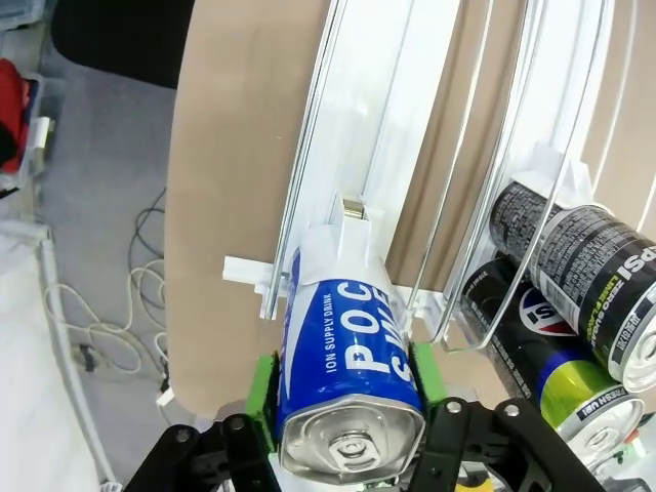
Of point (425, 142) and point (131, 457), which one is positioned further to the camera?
point (131, 457)

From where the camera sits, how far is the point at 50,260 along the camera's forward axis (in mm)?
1214

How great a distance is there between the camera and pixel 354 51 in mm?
188

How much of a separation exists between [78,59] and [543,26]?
0.841m

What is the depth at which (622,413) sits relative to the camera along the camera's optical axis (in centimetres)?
11.8

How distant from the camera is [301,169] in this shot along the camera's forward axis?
214 millimetres

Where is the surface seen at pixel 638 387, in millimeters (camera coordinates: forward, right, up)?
(110, 130, -57)

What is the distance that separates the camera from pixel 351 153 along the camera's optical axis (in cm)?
21.2

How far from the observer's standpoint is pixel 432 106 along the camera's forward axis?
0.202 m

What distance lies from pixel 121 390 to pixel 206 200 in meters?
1.703

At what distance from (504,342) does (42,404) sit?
183.4 cm

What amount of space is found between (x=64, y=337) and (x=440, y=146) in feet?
5.740

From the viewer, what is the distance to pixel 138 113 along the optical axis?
1.038 m

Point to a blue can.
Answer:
[338,309]

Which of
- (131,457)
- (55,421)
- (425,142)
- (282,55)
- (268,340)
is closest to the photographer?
(282,55)

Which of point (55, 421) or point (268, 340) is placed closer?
point (268, 340)

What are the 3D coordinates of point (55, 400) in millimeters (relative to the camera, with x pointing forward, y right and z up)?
(1323, -1286, -700)

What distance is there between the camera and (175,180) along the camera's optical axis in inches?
8.62
